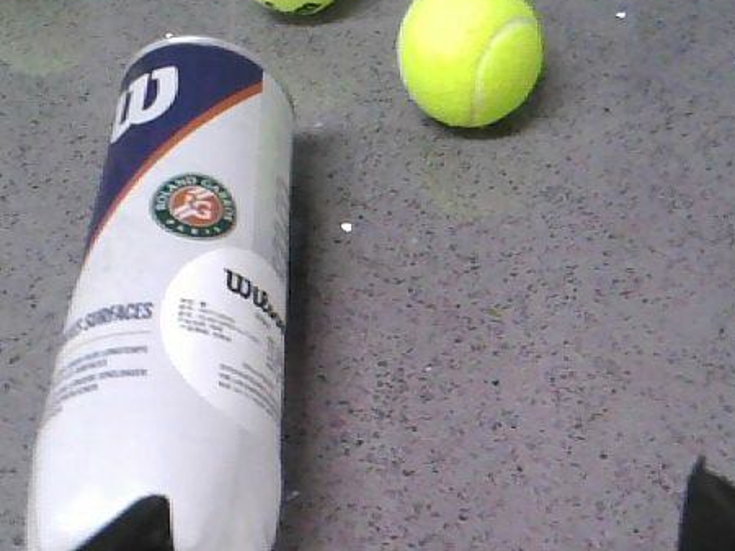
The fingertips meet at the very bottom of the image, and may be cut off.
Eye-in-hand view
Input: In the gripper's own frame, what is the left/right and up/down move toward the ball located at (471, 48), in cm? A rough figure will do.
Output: right by 2 and up by 6
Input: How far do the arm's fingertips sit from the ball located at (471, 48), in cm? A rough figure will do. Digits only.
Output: 28
